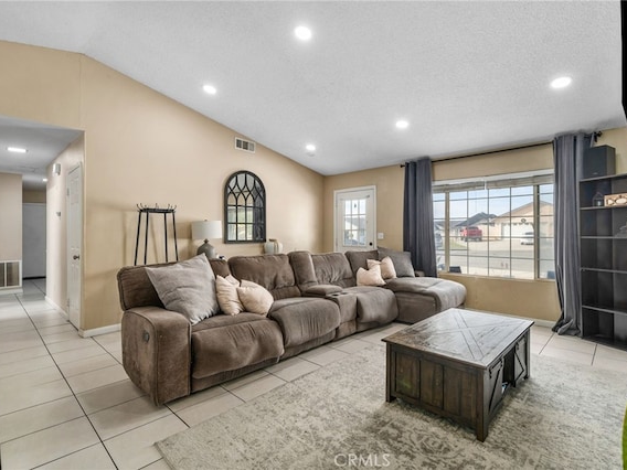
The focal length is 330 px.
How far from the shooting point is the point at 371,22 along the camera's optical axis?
2.64 metres

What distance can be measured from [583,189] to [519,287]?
4.85 ft

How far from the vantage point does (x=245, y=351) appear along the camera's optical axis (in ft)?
8.43

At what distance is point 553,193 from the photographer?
407cm

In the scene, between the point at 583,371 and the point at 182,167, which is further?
the point at 182,167

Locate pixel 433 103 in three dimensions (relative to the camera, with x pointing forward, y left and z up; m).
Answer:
(3.63, -1.34, 1.48)

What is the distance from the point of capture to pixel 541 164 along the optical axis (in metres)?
4.24

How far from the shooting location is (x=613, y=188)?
11.8 ft

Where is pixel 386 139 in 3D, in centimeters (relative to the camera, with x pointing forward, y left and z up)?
(477, -108, 140)

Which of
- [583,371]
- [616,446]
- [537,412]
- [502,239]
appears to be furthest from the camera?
[502,239]

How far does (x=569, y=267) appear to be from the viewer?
3.88 metres

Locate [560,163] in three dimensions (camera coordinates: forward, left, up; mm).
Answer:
(3949, -3053, 881)

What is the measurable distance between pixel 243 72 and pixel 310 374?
10.6 feet

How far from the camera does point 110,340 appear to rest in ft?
12.5

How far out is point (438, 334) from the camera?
94.9 inches

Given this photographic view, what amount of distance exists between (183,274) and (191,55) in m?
2.35

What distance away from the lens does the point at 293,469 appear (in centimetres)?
169

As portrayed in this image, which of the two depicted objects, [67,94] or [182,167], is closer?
[67,94]

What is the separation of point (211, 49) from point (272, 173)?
2658 millimetres

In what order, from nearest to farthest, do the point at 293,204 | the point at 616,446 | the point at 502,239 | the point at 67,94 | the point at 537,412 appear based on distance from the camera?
the point at 616,446
the point at 537,412
the point at 67,94
the point at 502,239
the point at 293,204

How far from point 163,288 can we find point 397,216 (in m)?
4.12

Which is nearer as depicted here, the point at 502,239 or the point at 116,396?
the point at 116,396

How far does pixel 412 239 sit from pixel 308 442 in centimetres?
403
